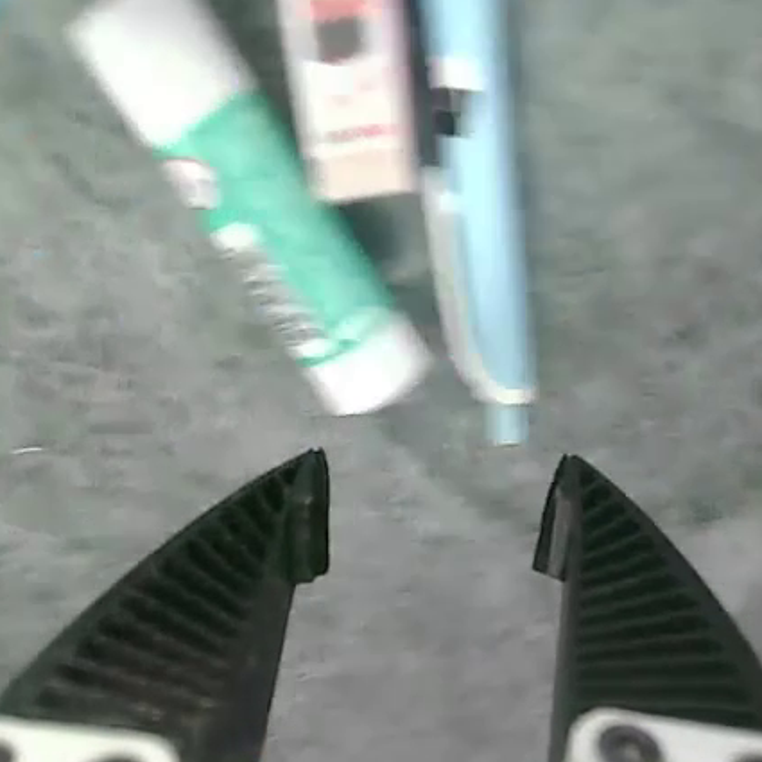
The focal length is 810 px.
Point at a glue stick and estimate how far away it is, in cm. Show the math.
Position in the image: (259, 219)
Opposite edges: (207, 227), (298, 163)
Size in the image = sqrt((298 - 207)**2 + (227 - 163)**2) = 111 px
Actual size ~ 2.0 cm
Depth = focal length * actual size / size in the image = 810 * 2.0 / 111 = 14.6 cm
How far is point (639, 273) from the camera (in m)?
0.165
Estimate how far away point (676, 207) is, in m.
0.160
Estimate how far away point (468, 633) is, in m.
0.195
